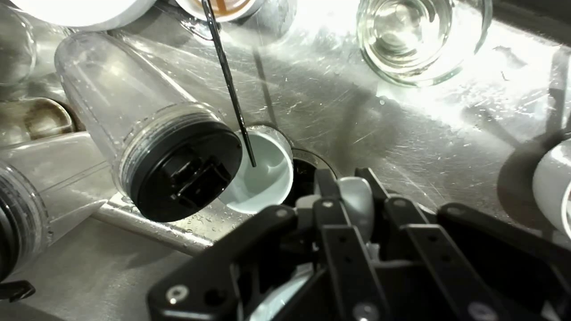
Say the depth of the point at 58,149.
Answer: 31.2 cm.
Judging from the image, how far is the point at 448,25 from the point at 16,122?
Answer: 47.4 cm.
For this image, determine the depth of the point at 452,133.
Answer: 35.7 cm.
